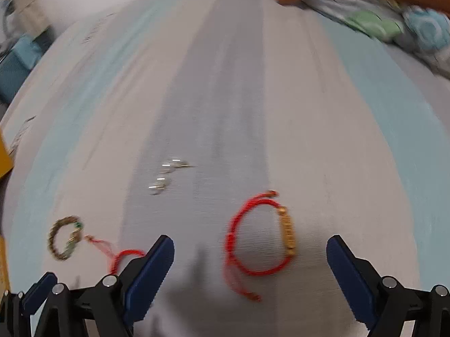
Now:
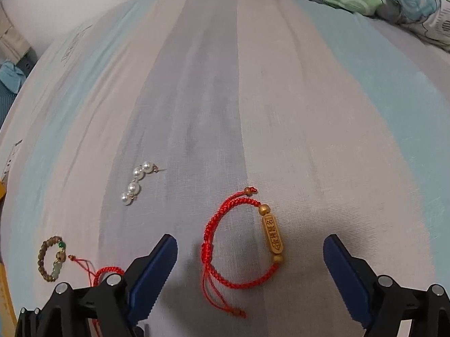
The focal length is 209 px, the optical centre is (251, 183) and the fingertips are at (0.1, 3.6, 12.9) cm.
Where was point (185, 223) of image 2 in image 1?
[211, 216]
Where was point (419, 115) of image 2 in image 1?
[419, 142]
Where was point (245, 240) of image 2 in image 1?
[264, 235]
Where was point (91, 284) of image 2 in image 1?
[107, 272]
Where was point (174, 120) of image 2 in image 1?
[202, 122]
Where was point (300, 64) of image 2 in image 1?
[319, 84]
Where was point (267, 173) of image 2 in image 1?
[286, 180]
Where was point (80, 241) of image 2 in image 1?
[100, 223]
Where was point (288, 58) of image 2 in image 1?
[309, 76]
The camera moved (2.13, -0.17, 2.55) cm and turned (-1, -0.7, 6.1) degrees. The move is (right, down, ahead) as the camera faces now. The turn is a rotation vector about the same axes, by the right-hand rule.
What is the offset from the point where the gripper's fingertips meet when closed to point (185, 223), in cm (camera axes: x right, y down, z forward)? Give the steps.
Match in image 1: (211, 216)
Lens distortion: too large to triangulate
Depth by eye ~ 15.3 cm
Right of the camera ~ -5.1 cm
Down from the camera ~ 3.1 cm
Offset = (right, down, depth) - fingertips = (-5.1, 3.1, 15.3) - (0.1, 3.6, 12.9) = (-5.2, -0.5, 2.4) cm
Would closing now pinch that exact spot? no
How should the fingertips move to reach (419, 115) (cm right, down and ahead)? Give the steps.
Match in image 1: (419, 142)
Lens distortion: too large to triangulate
Depth by eye ~ 17.4 cm
Right of the camera ~ 19.5 cm
Down from the camera ~ -7.9 cm
Offset = (right, down, depth) - fingertips = (19.5, -7.9, 17.4) - (0.1, 3.6, 12.9) = (19.4, -11.5, 4.5) cm
Would closing now pinch that exact spot? no
